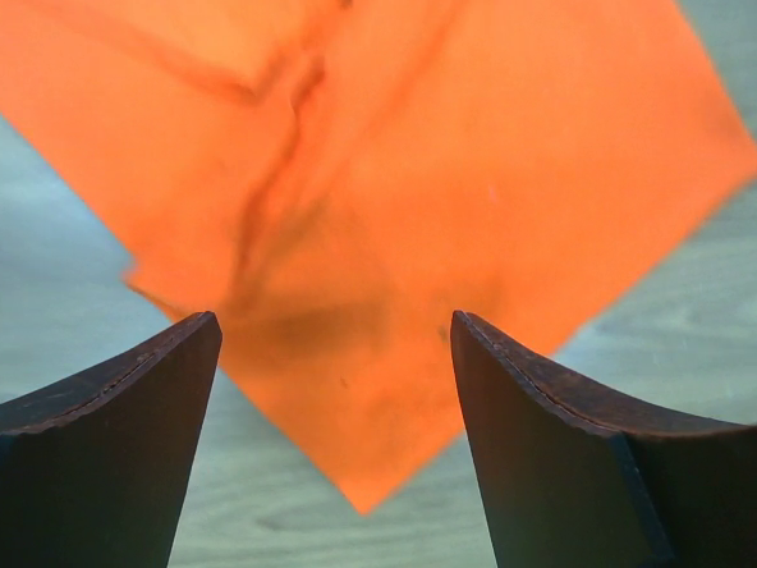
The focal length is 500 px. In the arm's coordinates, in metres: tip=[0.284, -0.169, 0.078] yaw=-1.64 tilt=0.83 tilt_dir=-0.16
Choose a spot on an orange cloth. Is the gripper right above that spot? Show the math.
Orange cloth: pixel (334, 151)
Where the gripper would land: (326, 297)
Gap right in the image ≈ 0.004 m
Gap up in the image ≈ 0.060 m
Image right, in the arm's axes = (cos(yaw), sin(yaw)) = (cos(-1.64), sin(-1.64)) = (-0.069, -0.998)
Image up, in the arm's axes = (-sin(yaw), cos(yaw)) = (0.998, -0.069)
Move = gap right · image right + gap up · image up = 0.004 · (-0.069, -0.998) + 0.060 · (0.998, -0.069) = (0.060, -0.008) m
Goal = tip + move = (0.284, -0.169) + (0.060, -0.008) = (0.344, -0.177) m
Distance to move = √(0.060² + (-0.008)²) = 0.061 m
Lined up (within 0.02 m)? 0.061 ≥ 0.02, so no
